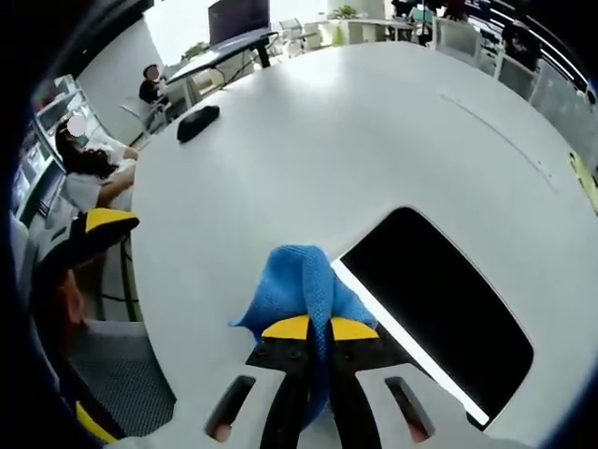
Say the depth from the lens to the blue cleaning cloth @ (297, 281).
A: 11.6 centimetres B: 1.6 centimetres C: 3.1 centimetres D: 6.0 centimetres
A
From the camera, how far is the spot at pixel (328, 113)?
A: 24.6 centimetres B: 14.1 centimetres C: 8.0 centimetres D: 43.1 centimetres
A
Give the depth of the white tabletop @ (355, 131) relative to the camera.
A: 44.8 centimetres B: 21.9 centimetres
B
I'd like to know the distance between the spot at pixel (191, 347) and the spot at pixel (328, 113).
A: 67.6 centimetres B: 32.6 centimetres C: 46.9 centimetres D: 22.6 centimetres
B
